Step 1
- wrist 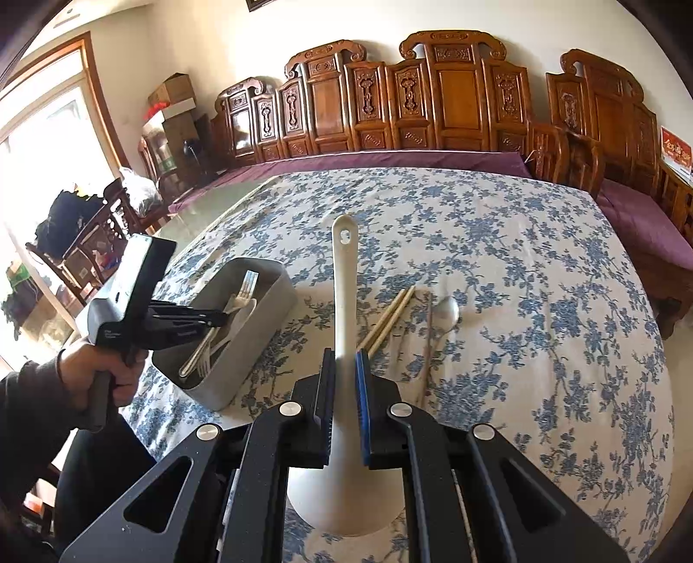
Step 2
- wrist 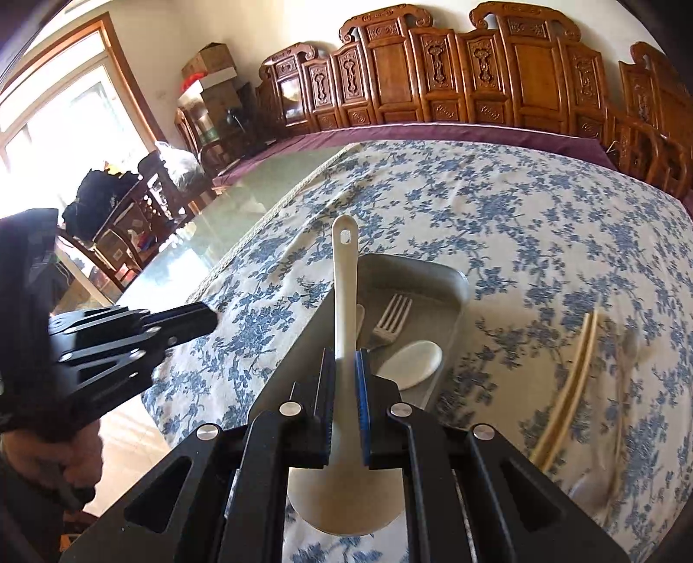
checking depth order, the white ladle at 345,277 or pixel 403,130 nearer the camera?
The white ladle at 345,277.
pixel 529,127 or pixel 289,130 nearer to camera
Pixel 529,127.
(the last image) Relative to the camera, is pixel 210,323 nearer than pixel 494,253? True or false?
True.
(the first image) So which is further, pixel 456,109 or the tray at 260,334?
Pixel 456,109.
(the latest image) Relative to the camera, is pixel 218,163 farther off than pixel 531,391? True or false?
True.
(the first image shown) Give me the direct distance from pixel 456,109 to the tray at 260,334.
Approximately 50.2 inches.
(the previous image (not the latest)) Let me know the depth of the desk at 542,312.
Approximately 10.3 inches.
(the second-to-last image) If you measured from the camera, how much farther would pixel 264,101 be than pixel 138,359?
Approximately 45.0 inches.
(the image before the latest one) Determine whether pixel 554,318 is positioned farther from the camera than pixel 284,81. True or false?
False.
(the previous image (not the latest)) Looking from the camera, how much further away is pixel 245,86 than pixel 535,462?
Approximately 45.6 inches.
